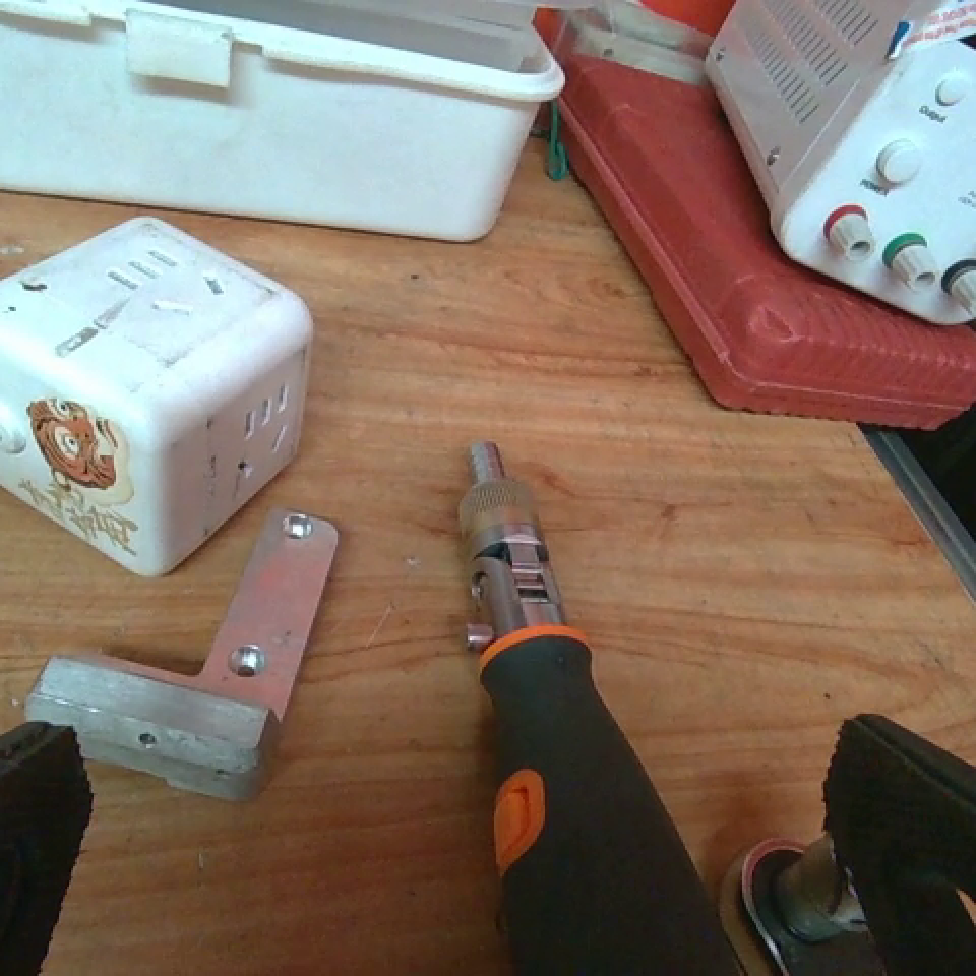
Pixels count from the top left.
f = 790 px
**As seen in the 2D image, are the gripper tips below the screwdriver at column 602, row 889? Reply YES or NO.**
NO

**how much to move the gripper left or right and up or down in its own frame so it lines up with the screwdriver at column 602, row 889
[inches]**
right: 1.0 inches, then down: 2.0 inches

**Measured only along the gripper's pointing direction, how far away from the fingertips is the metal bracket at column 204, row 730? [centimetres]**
4.1 centimetres

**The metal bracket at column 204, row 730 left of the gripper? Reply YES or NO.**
YES

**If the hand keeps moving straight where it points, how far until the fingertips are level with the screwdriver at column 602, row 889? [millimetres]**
18 millimetres

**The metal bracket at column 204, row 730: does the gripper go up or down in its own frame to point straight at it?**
down

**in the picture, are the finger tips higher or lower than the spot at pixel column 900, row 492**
lower

